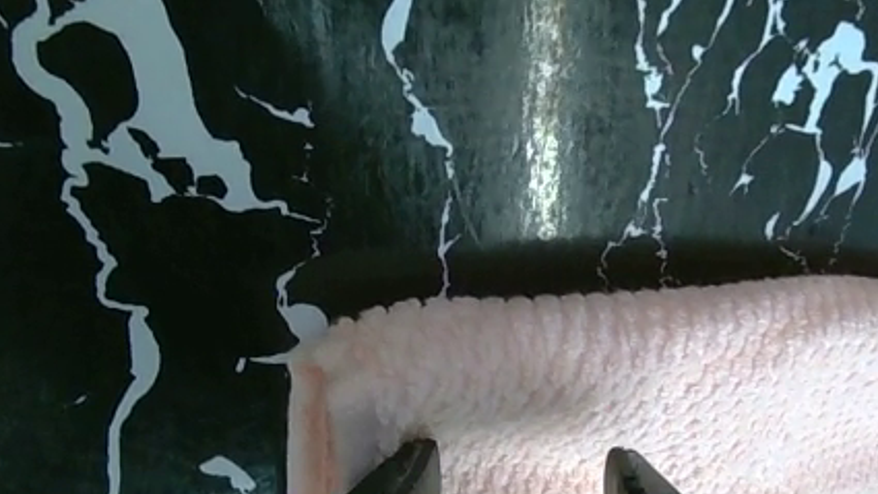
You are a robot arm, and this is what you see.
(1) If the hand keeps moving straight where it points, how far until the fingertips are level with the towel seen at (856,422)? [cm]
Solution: 4.1 cm
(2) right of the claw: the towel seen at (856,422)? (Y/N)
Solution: Y
